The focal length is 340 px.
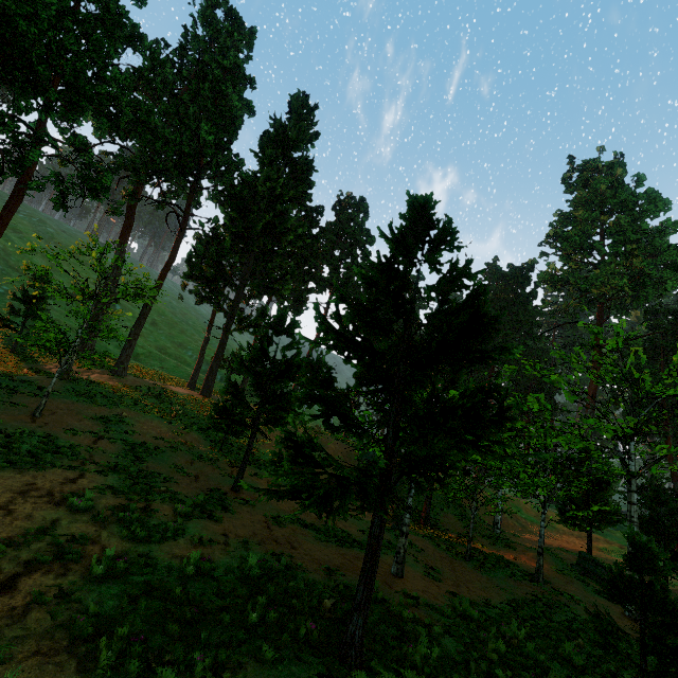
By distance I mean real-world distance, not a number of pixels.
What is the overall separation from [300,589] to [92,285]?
58207 millimetres

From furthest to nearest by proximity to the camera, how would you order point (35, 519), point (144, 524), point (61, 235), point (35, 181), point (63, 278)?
point (61, 235)
point (63, 278)
point (35, 181)
point (144, 524)
point (35, 519)

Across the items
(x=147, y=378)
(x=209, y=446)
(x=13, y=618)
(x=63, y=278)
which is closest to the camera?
(x=13, y=618)

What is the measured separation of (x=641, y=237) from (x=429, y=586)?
2016 inches

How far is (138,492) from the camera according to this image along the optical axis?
11766 mm

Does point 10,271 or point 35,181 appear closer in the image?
point 35,181

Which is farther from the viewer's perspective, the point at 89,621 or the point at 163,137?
the point at 163,137

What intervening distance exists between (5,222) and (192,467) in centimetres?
1811

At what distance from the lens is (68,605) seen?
217 inches

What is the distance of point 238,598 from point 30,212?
276 ft

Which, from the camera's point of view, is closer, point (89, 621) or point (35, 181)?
point (89, 621)

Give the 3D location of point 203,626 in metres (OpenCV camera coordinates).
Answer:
(-2.30, 4.90, 5.77)

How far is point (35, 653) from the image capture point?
179 inches

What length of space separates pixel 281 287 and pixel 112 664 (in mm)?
28004

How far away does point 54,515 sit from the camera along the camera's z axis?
8578 mm

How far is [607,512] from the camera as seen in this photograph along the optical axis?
976 inches

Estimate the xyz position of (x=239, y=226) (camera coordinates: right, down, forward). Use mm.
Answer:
(-8551, -9740, 29266)

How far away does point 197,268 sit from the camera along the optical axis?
2867 cm

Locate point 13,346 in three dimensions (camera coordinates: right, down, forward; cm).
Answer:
(-2321, 57, 2416)

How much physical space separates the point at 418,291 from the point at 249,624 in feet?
22.8

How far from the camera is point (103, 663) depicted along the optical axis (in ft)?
14.7

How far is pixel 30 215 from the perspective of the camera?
61.1 metres

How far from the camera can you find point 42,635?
4.87 m
